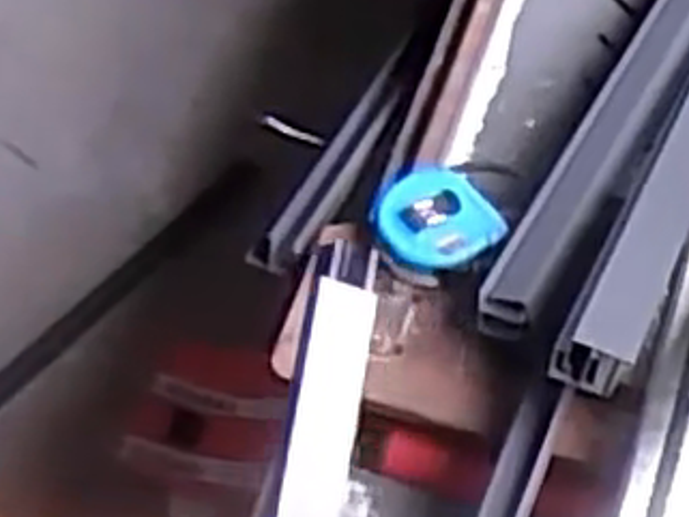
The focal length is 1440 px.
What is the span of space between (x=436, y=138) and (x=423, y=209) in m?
0.141

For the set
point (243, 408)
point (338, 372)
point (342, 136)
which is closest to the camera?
point (338, 372)

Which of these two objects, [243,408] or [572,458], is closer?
[572,458]

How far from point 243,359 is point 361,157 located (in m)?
0.700

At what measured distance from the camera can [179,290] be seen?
67.62 inches

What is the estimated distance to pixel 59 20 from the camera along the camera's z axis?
197.9 cm

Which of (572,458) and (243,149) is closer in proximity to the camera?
(572,458)

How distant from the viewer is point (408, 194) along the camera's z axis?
0.836 m

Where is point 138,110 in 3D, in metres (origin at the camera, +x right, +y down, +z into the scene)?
(-0.269, -0.195, 1.909)

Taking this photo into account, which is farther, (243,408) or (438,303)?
(243,408)

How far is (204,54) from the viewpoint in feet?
6.370

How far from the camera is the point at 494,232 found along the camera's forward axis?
830mm

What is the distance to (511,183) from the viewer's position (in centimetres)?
87.4

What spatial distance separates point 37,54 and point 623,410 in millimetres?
1359

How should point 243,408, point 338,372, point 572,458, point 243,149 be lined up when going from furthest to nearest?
1. point 243,149
2. point 243,408
3. point 572,458
4. point 338,372

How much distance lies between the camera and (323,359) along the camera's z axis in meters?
0.699

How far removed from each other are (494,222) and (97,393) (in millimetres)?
891

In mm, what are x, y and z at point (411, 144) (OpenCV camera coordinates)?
(45, -77, 968)

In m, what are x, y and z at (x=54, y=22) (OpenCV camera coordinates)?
(-0.393, -0.321, 1.981)

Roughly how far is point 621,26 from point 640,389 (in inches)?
13.48

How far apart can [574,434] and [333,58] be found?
1144 mm

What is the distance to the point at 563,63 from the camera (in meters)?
0.998

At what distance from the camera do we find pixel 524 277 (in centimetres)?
79.3
